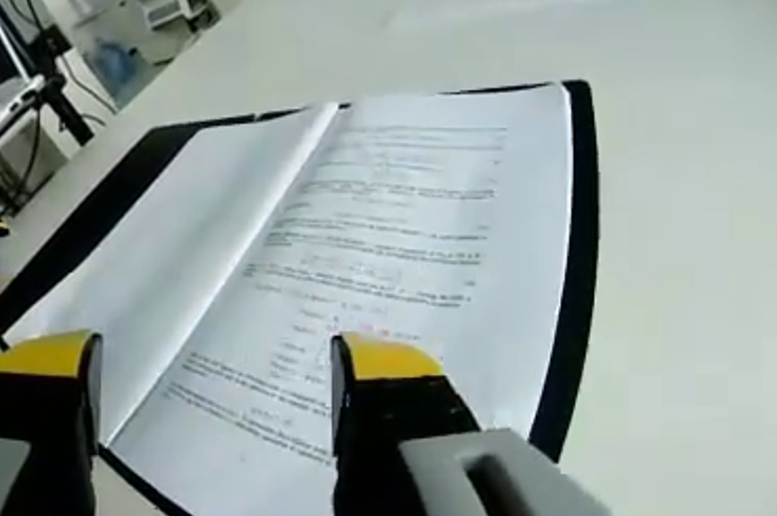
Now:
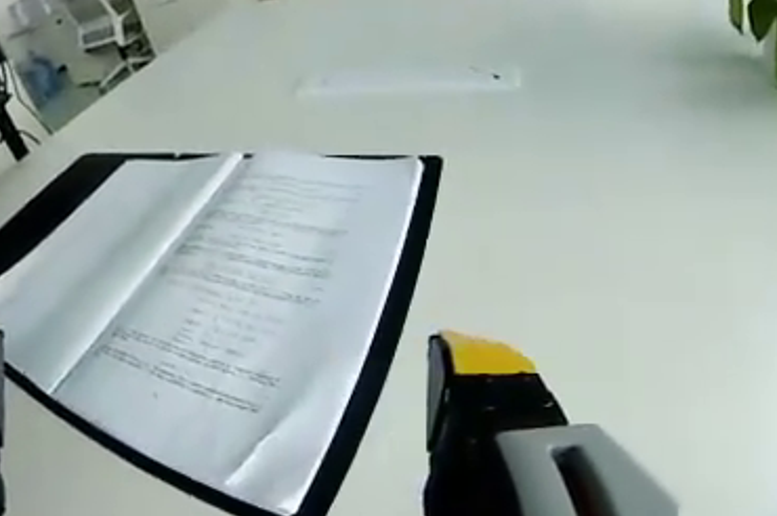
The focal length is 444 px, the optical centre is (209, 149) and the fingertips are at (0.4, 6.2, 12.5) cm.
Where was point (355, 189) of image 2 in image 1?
[493, 133]
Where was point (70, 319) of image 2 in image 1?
[137, 340]
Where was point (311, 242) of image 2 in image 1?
[449, 212]
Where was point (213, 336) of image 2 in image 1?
[323, 367]
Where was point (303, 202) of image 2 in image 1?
[427, 157]
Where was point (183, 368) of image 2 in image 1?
[283, 417]
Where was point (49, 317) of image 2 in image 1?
[116, 332]
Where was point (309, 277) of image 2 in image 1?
[455, 266]
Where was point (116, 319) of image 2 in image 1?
[189, 345]
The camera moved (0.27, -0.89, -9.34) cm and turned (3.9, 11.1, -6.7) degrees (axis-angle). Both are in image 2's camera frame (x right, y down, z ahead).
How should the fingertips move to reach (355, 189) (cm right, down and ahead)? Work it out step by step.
Match in image 1: (493, 133)
Lens distortion: too large to triangulate
Depth ≈ 35.2 cm
Right of the camera ≈ 12.1 cm
Down from the camera ≈ 3.4 cm
Offset = (right, down, depth) - fingertips = (12.1, 3.4, 35.2) - (0.4, 6.2, 12.5) = (11.7, -2.8, 22.7) cm
Would the fingertips close on that exact spot? no
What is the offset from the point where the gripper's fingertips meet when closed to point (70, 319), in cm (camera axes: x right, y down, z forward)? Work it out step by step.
Match in image 1: (137, 340)
Lens distortion: too large to triangulate
Depth ≈ 32.7 cm
Right of the camera ≈ -11.2 cm
Down from the camera ≈ 13.8 cm
Offset = (right, down, depth) - fingertips = (-11.2, 13.8, 32.7) - (0.4, 6.2, 12.5) = (-11.6, 7.6, 20.2) cm
Would the fingertips close on that exact spot? no
